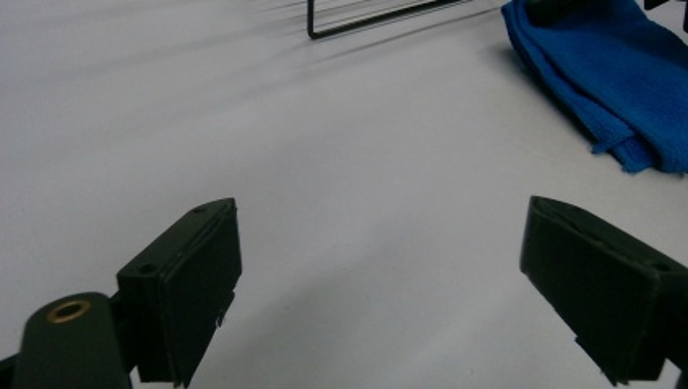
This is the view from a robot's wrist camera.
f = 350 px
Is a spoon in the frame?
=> no
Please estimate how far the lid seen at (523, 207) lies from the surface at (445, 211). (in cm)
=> lid not found
Give the pixel coordinates of a blue cloth.
=> (601, 73)
